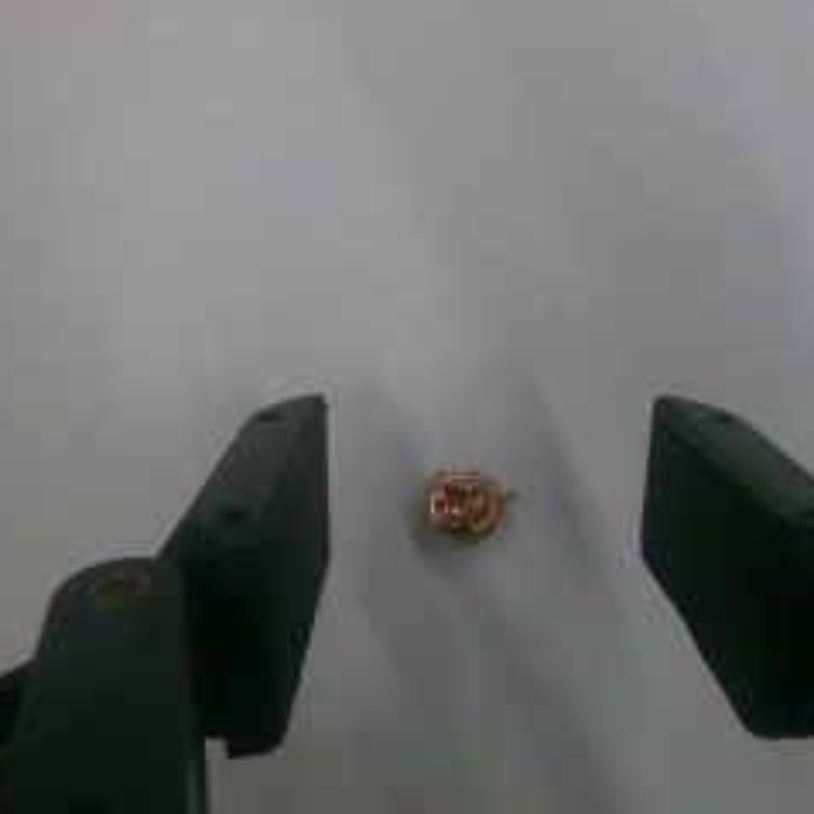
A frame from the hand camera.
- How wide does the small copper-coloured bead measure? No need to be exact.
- About 12 mm across.
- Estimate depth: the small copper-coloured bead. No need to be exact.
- Maybe 123 mm.
